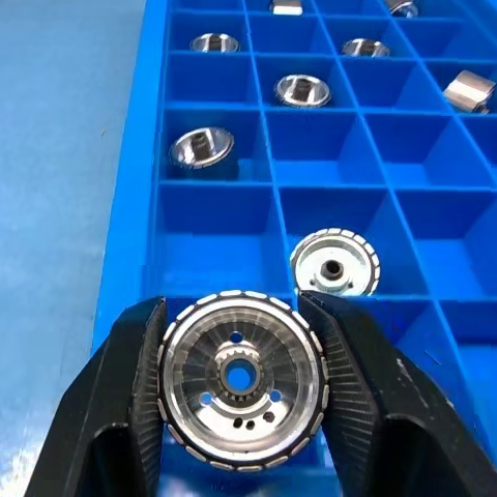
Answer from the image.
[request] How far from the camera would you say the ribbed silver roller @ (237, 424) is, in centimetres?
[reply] 9
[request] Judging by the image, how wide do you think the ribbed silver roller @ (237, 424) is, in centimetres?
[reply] 4
